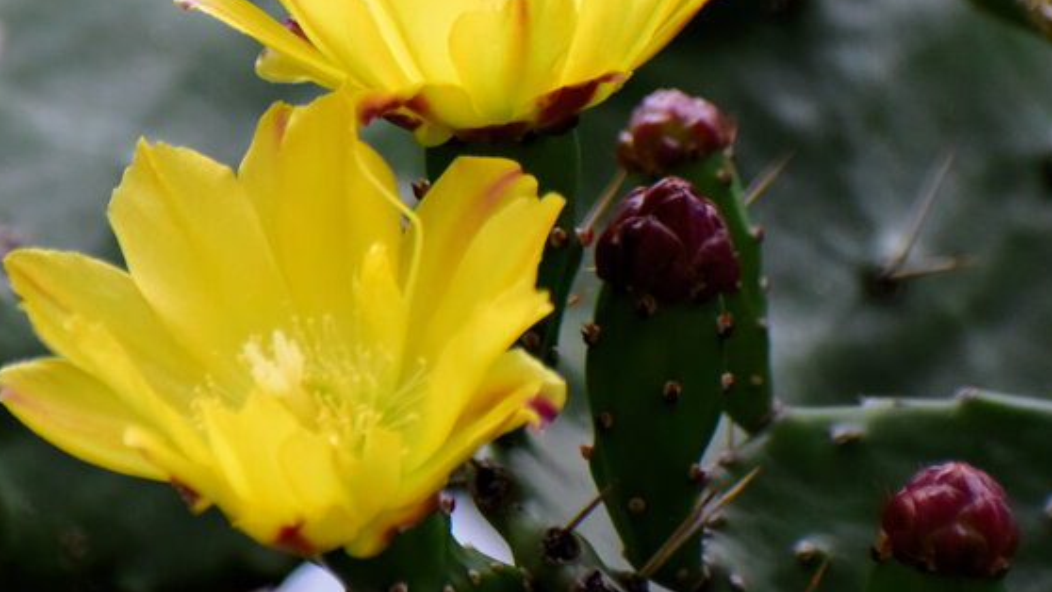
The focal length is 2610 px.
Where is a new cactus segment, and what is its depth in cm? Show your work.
Location: (657, 372)
Endpoints: (653, 577), (664, 180)
Size in pixels = sqrt((664 - 653)**2 + (577 - 180)**2) = 397 px
Real size ~ 5.1 cm
Depth = focal length * real size / size in pixels = 2610 * 5.1 / 397 = 33.5 cm
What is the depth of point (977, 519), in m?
0.32
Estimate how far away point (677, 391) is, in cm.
33.6
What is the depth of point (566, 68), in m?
0.32
